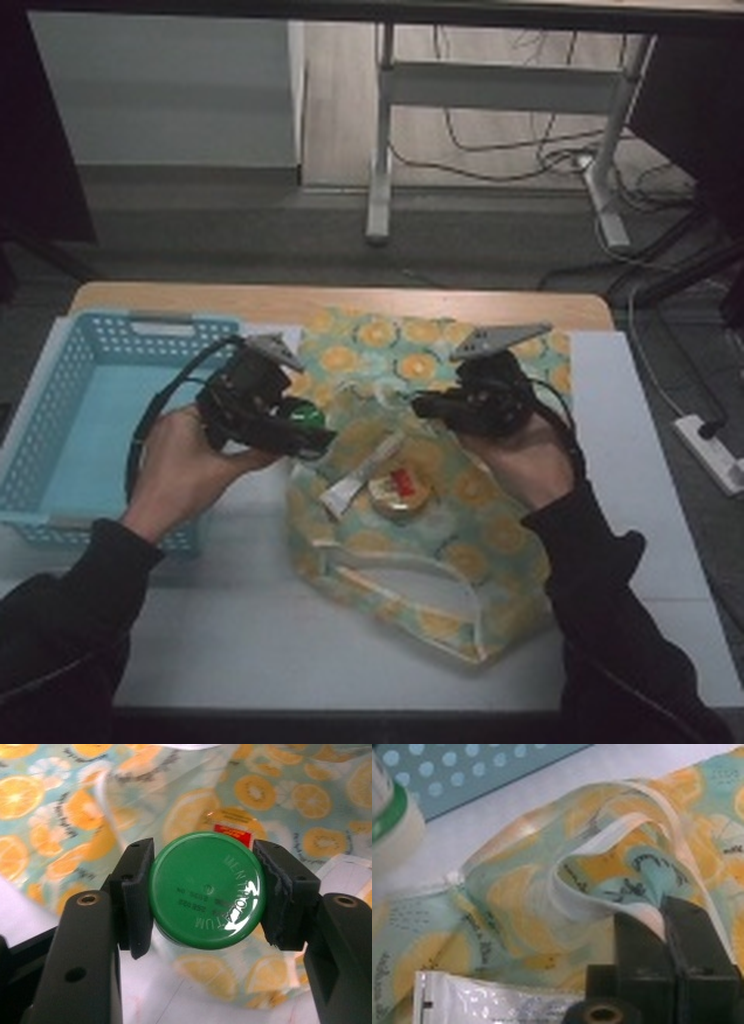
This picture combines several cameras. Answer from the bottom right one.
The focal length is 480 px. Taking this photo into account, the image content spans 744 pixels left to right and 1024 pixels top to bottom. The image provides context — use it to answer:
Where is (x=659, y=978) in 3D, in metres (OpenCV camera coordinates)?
(0.017, 0.016, 0.080)

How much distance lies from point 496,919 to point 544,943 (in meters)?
0.027

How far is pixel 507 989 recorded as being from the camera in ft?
0.702

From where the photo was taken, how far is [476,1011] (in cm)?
21.5

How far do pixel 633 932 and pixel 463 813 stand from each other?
240 mm

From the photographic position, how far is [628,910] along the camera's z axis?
0.379 feet

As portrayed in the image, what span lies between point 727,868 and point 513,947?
0.122 metres

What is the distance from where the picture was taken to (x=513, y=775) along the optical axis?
0.328 metres

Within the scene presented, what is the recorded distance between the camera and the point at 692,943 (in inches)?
3.49

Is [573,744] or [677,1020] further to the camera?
[573,744]

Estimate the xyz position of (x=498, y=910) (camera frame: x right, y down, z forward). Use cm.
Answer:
(-2.5, 1.2, 21.5)

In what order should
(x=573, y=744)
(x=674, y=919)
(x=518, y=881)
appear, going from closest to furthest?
(x=674, y=919)
(x=518, y=881)
(x=573, y=744)

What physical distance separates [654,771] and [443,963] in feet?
0.621

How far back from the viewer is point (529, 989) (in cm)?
21.4

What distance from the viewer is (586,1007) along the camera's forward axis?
7.4 centimetres

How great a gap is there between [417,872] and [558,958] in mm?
123

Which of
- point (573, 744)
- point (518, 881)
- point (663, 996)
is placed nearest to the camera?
point (663, 996)

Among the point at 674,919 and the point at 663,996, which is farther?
the point at 674,919

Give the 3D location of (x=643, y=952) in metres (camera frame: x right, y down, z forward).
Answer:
(0.017, 0.013, 0.090)

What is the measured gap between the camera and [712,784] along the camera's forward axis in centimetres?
29.6

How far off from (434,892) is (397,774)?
93mm

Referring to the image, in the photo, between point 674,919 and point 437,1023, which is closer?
point 674,919

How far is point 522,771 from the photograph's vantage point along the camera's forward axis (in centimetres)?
32.9
